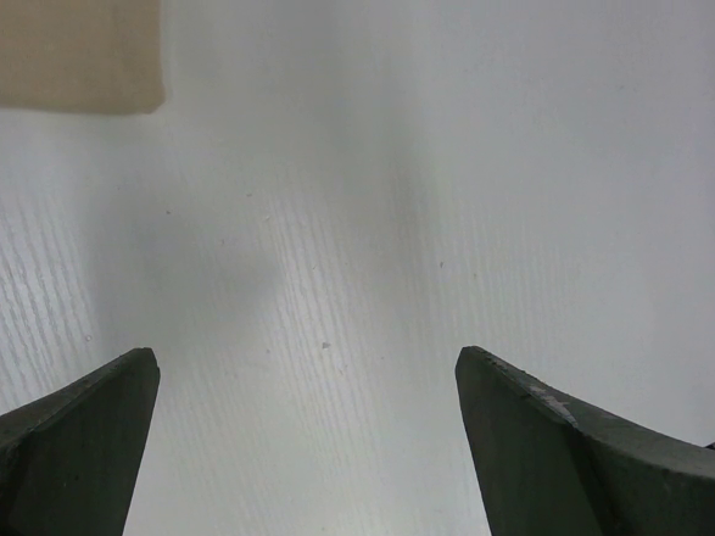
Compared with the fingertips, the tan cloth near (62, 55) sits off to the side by 3.3 inches to the left.
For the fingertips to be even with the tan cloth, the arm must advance 3.8 inches.
